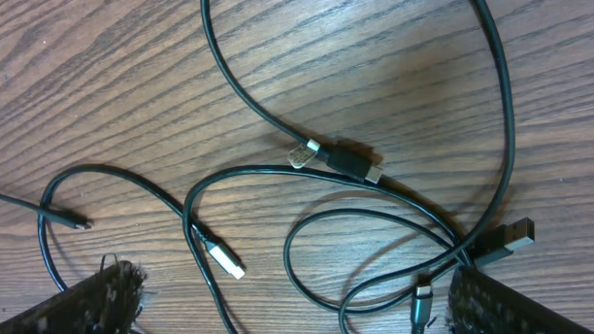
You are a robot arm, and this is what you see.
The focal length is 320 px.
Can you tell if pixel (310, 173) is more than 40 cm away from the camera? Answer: no
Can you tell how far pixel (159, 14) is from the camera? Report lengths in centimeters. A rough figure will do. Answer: 16 cm
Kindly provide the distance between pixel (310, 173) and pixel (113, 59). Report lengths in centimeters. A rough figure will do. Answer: 13 cm
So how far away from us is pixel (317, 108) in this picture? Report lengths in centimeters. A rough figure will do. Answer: 16 cm
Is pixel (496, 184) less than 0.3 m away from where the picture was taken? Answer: yes
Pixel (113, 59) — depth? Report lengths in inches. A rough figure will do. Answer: 7 in
